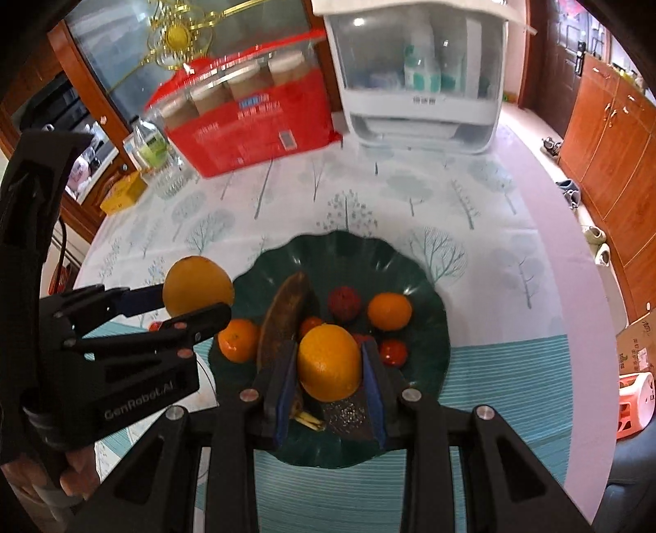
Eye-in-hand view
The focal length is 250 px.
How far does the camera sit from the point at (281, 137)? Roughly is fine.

37 cm.

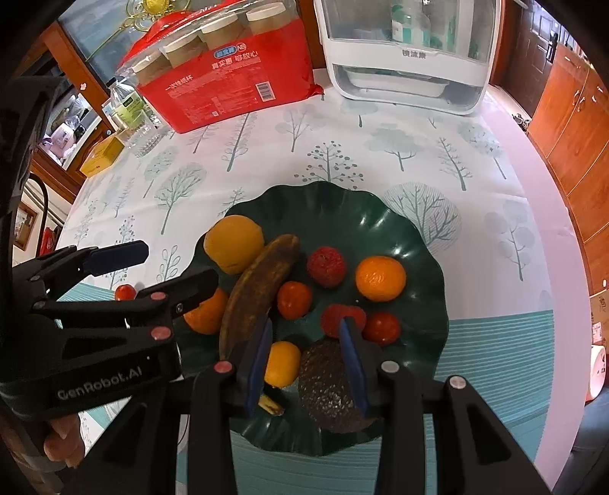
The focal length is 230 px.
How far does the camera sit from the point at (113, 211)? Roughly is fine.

33 cm.

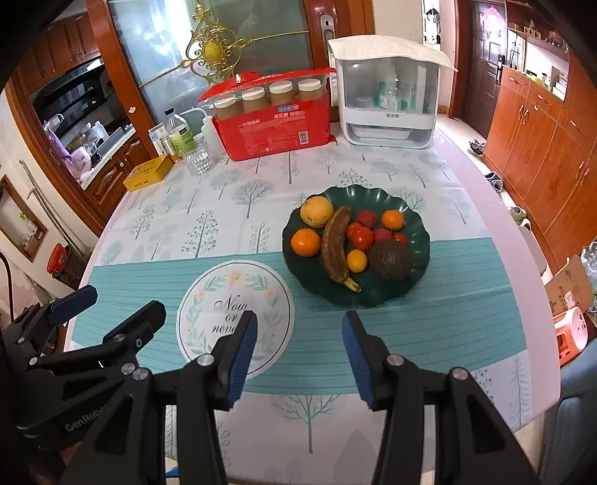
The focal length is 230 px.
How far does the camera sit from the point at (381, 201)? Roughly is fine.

39 cm.

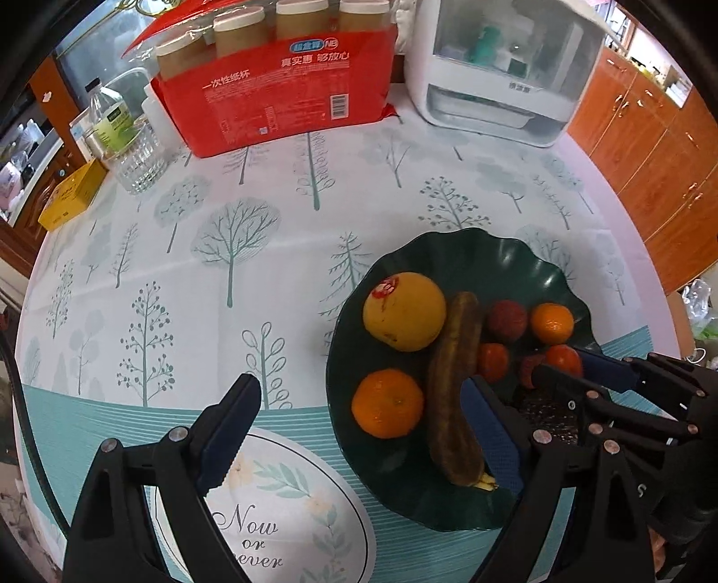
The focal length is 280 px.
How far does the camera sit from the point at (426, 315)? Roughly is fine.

17 cm.

